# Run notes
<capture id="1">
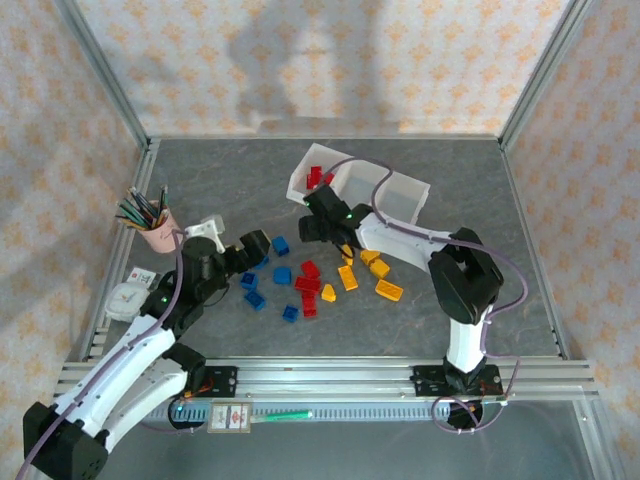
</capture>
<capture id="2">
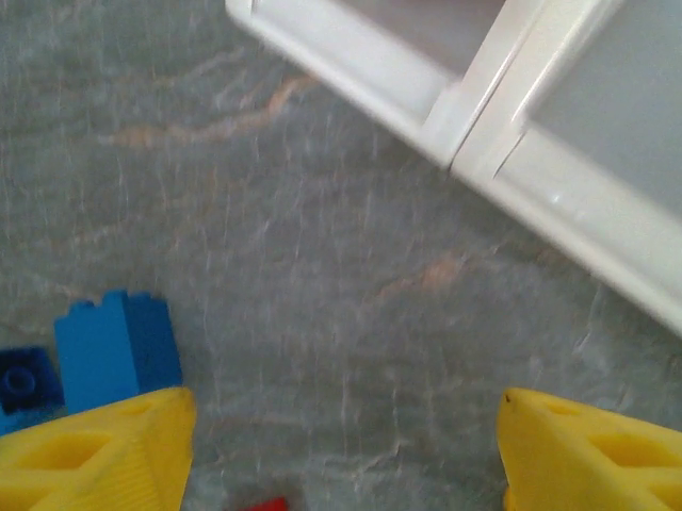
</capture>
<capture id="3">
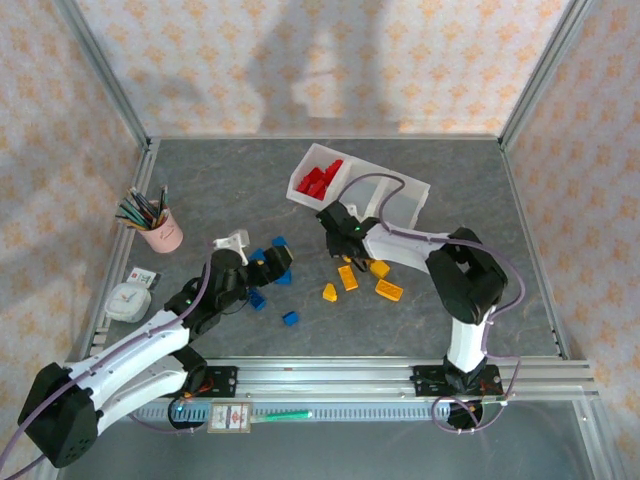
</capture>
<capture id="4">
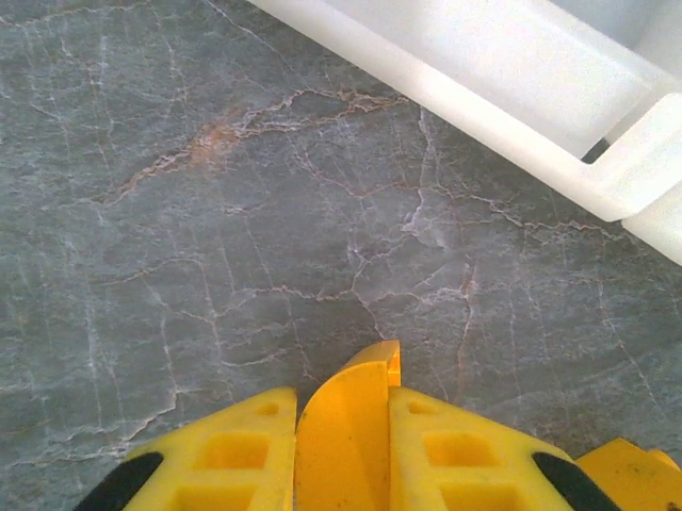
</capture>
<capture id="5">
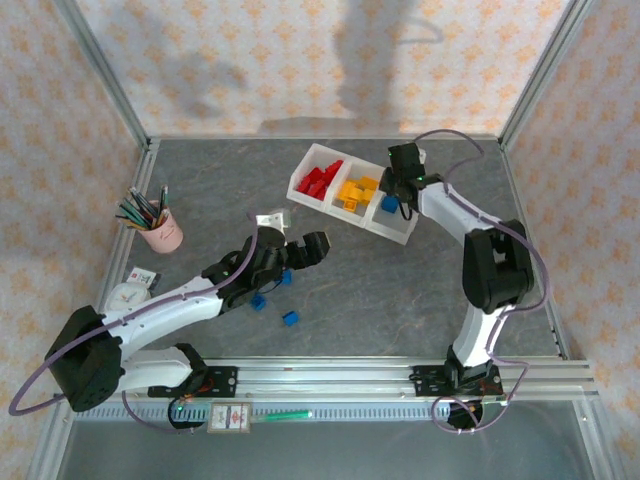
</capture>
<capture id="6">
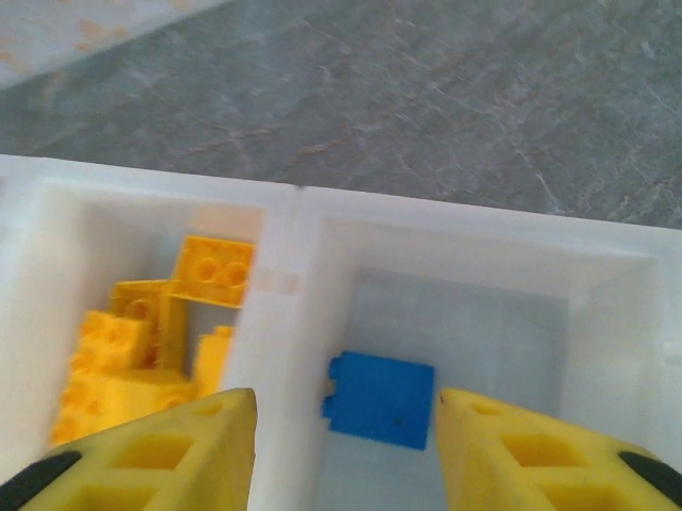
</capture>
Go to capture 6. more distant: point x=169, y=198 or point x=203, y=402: point x=169, y=198
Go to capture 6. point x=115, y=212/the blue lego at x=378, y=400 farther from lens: point x=115, y=212
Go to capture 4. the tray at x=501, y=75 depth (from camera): 84 millimetres
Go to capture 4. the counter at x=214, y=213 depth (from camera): 120 millimetres
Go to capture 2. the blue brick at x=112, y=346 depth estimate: 161 millimetres
